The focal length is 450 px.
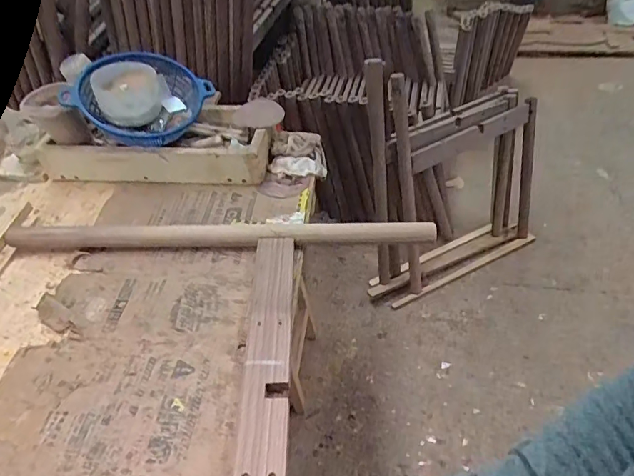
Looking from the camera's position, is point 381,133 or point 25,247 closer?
point 25,247

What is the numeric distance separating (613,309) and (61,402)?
5.630 feet

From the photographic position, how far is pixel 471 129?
1.48 meters

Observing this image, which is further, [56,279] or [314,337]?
[314,337]

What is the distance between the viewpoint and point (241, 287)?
77.5cm

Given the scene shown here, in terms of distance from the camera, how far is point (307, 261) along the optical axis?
1.73 m

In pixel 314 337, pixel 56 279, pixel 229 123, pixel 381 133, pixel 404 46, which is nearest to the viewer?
pixel 56 279

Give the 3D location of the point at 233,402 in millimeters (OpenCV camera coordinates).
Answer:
(-116, 229, 629)

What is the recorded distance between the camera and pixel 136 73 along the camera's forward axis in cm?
93.4

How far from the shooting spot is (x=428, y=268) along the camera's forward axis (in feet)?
5.83

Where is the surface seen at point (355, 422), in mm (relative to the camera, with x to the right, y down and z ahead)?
(118, 571, 1401)

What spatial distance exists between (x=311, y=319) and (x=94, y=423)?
3.346 feet

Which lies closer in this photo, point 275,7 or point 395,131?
point 395,131

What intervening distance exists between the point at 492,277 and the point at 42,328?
1501mm

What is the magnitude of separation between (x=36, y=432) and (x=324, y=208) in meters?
1.39

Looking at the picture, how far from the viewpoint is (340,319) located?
1.63 metres

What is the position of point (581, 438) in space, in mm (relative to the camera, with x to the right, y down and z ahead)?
(202, 153, 346)

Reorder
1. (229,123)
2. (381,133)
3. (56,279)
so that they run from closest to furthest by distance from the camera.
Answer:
(56,279) < (229,123) < (381,133)

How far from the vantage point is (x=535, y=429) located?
137.9 cm

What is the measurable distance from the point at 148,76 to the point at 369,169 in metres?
0.90

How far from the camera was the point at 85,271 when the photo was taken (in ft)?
2.67

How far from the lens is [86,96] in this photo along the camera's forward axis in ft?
2.94

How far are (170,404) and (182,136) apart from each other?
58.3 centimetres
